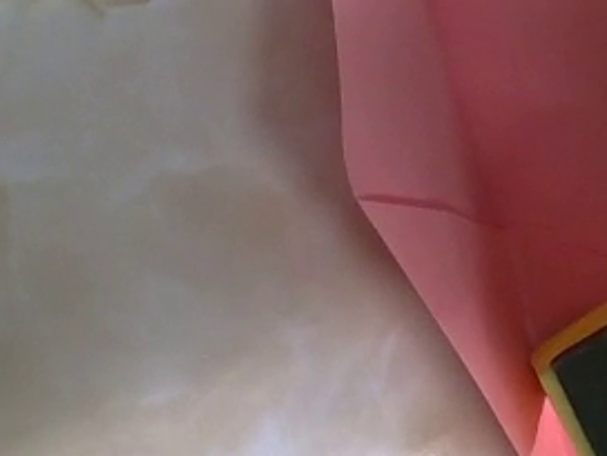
What's the distance from my viewpoint to the paper plane located at [509, 119]?
approximately 17.8 cm

Determine whether the spot at [355, 289] or the spot at [5, 280] is closer to the camera.
the spot at [5, 280]

Estimate the distance between the camera and the spot at [123, 128].
approximately 15.4 cm

How much distance separates the camera from the spot at [315, 27]?
approximately 17.2 cm

does the spot at [10, 358] exceed 10 cm in distance from the camera
True or false?
true

